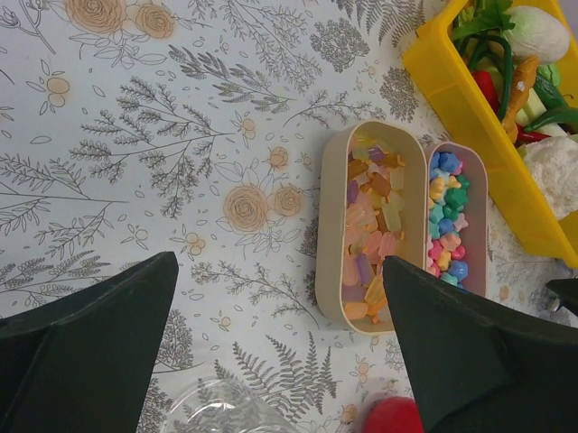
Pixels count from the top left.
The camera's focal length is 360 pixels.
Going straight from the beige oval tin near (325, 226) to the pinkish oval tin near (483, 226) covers 20 centimeters.
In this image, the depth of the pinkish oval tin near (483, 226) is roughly 39 centimeters.
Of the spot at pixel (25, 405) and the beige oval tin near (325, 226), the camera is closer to the spot at pixel (25, 405).
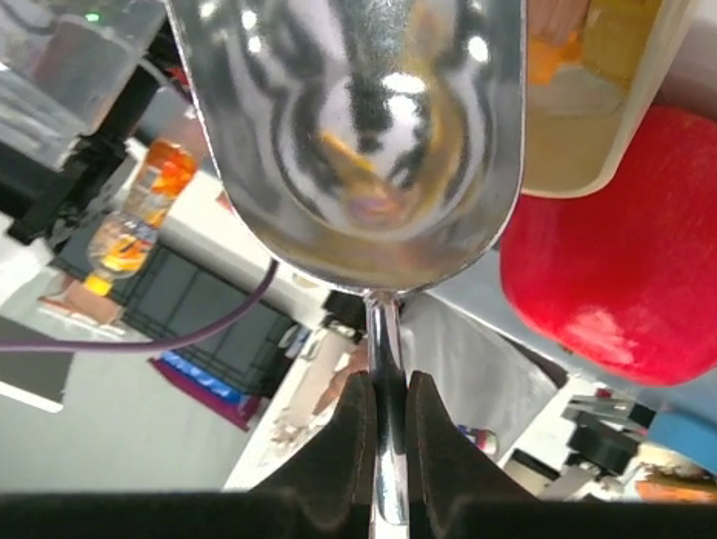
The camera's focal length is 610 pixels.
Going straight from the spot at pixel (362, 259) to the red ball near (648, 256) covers 7 centimeters.
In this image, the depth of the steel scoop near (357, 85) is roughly 11 centimeters.
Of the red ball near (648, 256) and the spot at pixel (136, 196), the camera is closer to the red ball near (648, 256).
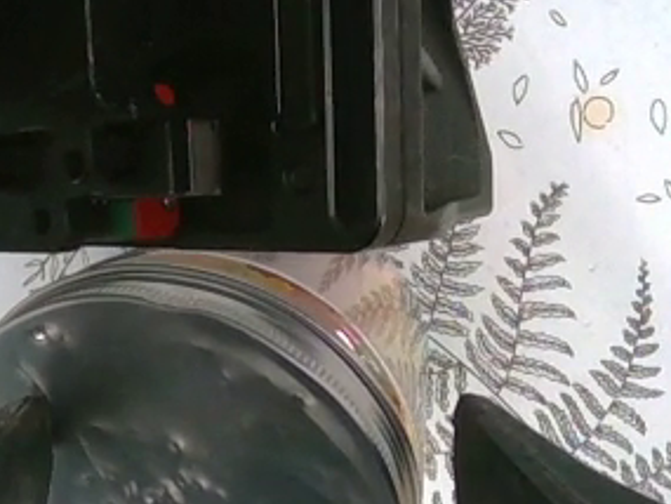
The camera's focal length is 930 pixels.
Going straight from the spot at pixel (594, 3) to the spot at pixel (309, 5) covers 14 centimeters.
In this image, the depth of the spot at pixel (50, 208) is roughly 11 centimeters.
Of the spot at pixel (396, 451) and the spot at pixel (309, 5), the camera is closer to the spot at pixel (309, 5).
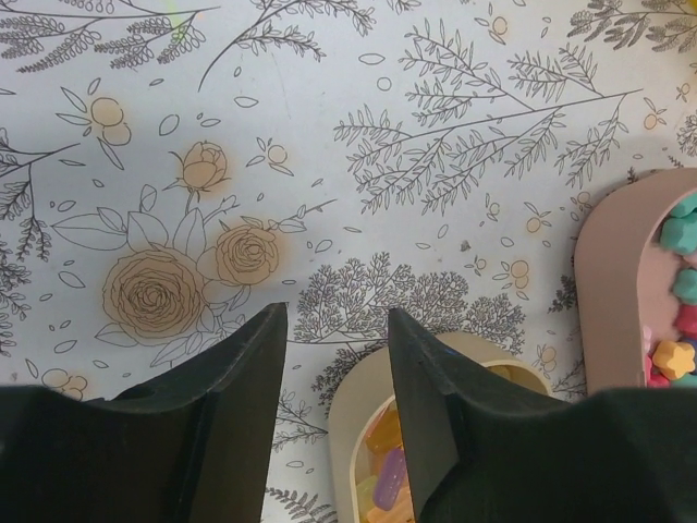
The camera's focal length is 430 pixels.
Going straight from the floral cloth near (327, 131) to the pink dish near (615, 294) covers 16 centimeters.
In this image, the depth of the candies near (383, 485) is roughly 20 centimeters.
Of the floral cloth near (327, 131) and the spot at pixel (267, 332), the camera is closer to the spot at pixel (267, 332).
